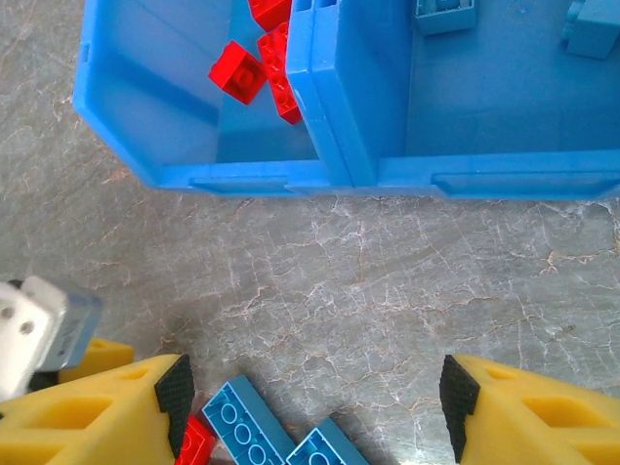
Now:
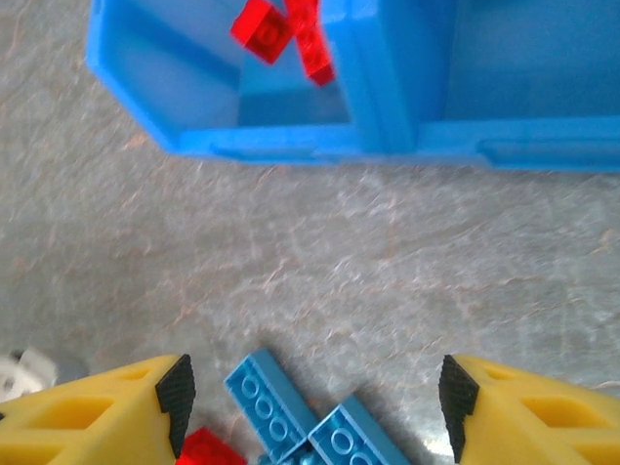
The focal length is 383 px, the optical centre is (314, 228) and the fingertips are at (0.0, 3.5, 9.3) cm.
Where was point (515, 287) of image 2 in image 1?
[475, 306]
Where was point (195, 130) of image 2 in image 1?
[175, 165]
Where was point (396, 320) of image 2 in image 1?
[369, 342]
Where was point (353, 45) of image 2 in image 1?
[316, 93]
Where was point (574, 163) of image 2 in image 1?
[520, 193]
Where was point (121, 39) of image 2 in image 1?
[107, 84]
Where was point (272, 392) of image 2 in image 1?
[251, 417]
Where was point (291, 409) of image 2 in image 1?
[269, 435]
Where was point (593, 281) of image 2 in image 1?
[543, 299]
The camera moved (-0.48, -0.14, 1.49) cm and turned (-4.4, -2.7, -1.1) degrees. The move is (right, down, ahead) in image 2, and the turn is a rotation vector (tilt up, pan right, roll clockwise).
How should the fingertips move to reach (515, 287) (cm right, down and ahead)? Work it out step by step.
Match in image 1: (475, 306)
Lens distortion: small
Corrected for the turn = (475, 306) rotated by (4.4, 2.7, 1.1) degrees = (493, 280)
Shift in x = 493 - 515 = -22 px
Pixels from centre = 493 - 314 = 179 px
Depth = (focal length · move right - pixels from centre · move ahead) / shift = (383 · (-0.48) - 179 · 1.49) / (-22) = (-183.84 - 266.71) / (-22) = -450.55 / (-22) = 20.5 cm
Right of the camera = (x - centre x) · depth / focal length = (515 - 314) · 20.5 / 383 = 10.8 cm
Down from the camera = (y - centre y) · depth / focal length = (287 - 228) · 20.5 / 383 = 3.2 cm
From the fingertips = (right, down, depth) - fingertips = (10.8, 3.2, 20.5) - (0.0, 3.5, 9.3) = (10.8, -0.3, 11.2) cm
Would the fingertips close on that exact spot? no
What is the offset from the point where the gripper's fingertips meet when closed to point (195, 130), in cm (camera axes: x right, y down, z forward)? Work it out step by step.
Match in image 1: (175, 165)
Lens distortion: small
Corrected for the turn = (175, 165) rotated by (4.4, 2.7, 1.1) degrees = (195, 133)
Shift in y = 133 - 130 = 3 px, too small to triangulate
Depth ≈ 23.8 cm
Right of the camera = (x - centre x) · depth / focal length = (195 - 314) · 23.8 / 383 = -7.4 cm
Down from the camera = (y - centre y) · depth / focal length = (130 - 228) · 23.8 / 383 = -6.1 cm
From the fingertips = (right, down, depth) - fingertips = (-7.4, -6.1, 23.8) - (0.0, 3.5, 9.3) = (-7.4, -9.6, 14.5) cm
Would the fingertips close on that exact spot? no
